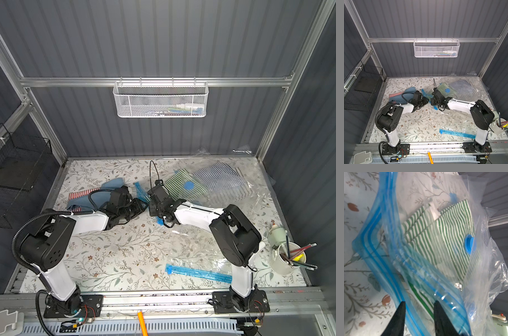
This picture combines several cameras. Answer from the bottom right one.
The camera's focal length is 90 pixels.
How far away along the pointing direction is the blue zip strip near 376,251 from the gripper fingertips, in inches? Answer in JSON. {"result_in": 1.4}
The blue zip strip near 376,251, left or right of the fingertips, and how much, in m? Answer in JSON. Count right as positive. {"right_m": -0.051}
